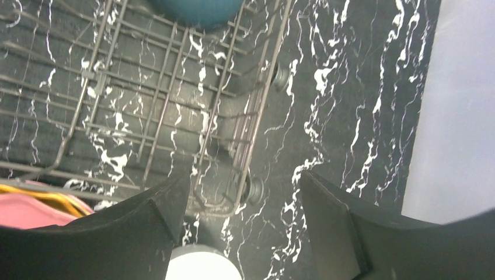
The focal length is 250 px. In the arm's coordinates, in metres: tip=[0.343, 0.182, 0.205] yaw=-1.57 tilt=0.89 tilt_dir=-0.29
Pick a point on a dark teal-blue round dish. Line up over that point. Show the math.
Dark teal-blue round dish: pixel (205, 14)
Going straight down, the gripper lands at: (195, 153)
Offset right in the picture ≈ 0.005 m
Offset up in the picture ≈ 0.156 m
Picture right, in the arm's axes = (cos(yaw), sin(yaw)) = (cos(-1.57), sin(-1.57)) = (0.001, -1.000)
Picture up, in the arm's axes = (-sin(yaw), cos(yaw)) = (1.000, 0.001)
Move = offset right · picture right + offset up · picture up = 0.005 · (0.001, -1.000) + 0.156 · (1.000, 0.001) = (0.156, -0.005) m
Goal = tip + move = (0.343, 0.182) + (0.156, -0.005) = (0.499, 0.177) m
Distance to move = √(0.156² + (-0.005)²) = 0.156 m
Lined up to begin with (within 0.02 m)? 0.156 ≥ 0.02, so no
